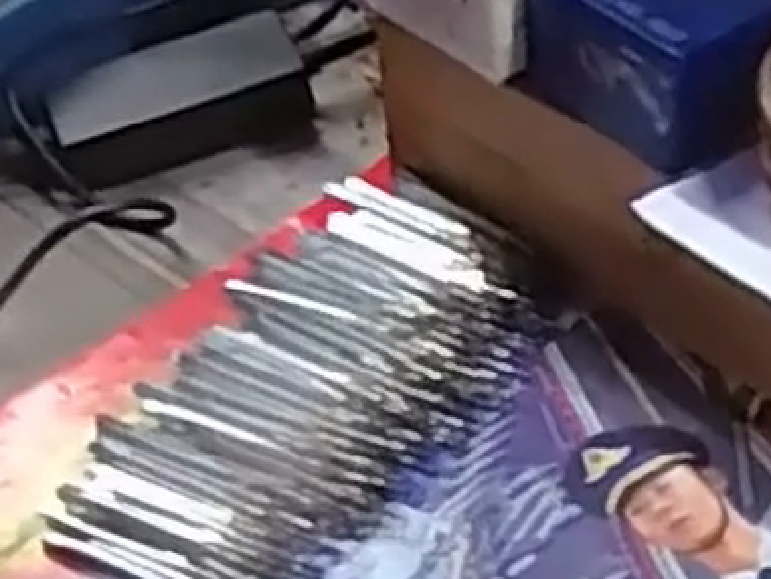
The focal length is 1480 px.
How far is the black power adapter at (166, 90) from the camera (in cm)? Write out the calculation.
Edges: (56, 145), (303, 66)
True size ≈ 13.3 cm
Size in pixels = √((303 - 56)² + (145 - 66)²) = 259 px
Distance from the camera = focal length · true size / size in pixels = 1480 · 13.3 / 259 = 76.0 cm
